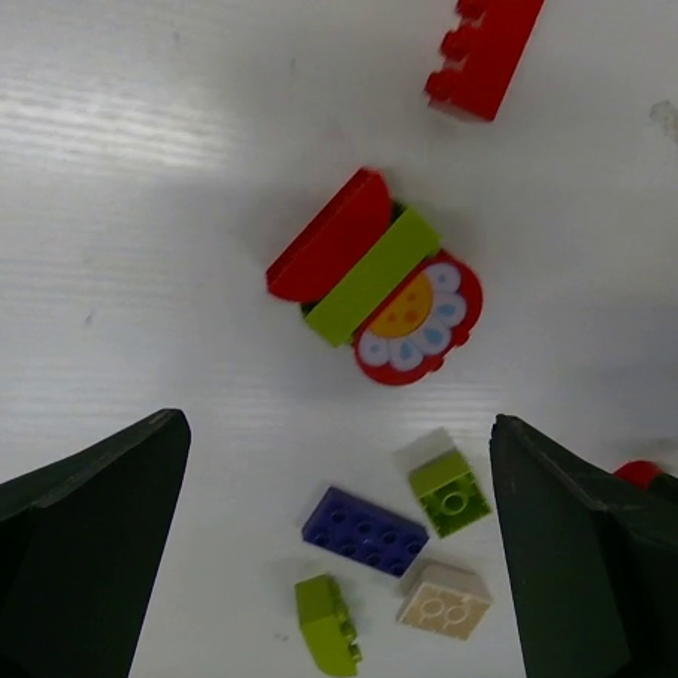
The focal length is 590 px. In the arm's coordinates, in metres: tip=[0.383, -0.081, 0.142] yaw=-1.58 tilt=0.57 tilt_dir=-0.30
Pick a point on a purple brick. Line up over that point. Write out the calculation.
Purple brick: pixel (347, 526)
Spot straight below the gripper: (298, 319)
Error right in the picture ≈ 0.024 m
Error up in the picture ≈ -0.119 m
Picture right, in the arm's axes = (cos(yaw), sin(yaw)) = (cos(-1.58), sin(-1.58)) = (-0.009, -1.000)
Picture up, in the arm's axes = (-sin(yaw), cos(yaw)) = (1.000, -0.009)
Move = error right × picture right + error up × picture up = 0.024 × (-0.009, -1.000) + (-0.119) × (1.000, -0.009) = (-0.119, -0.023) m
Goal = tip + move = (0.383, -0.081) + (-0.119, -0.023) = (0.264, -0.104) m
Length of the move = √((-0.119)² + (-0.023)²) = 0.121 m
Lined up before the move (within 0.02 m)? 0.121 ≥ 0.02, so no
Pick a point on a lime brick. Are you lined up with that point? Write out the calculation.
Lime brick: pixel (447, 489)
Spot straight below the gripper: (298, 319)
Error right in the picture ≈ 0.074 m
Error up in the picture ≈ -0.095 m
Picture right, in the arm's axes = (cos(yaw), sin(yaw)) = (cos(-1.58), sin(-1.58)) = (-0.009, -1.000)
Picture up, in the arm's axes = (-sin(yaw), cos(yaw)) = (1.000, -0.009)
Move = error right × picture right + error up × picture up = 0.074 × (-0.009, -1.000) + (-0.095) × (1.000, -0.009) = (-0.096, -0.073) m
Goal = tip + move = (0.383, -0.081) + (-0.096, -0.073) = (0.287, -0.154) m
Length of the move = √((-0.096)² + (-0.073)²) = 0.121 m
Lined up (within 0.02 m)? 0.121 ≥ 0.02, so no
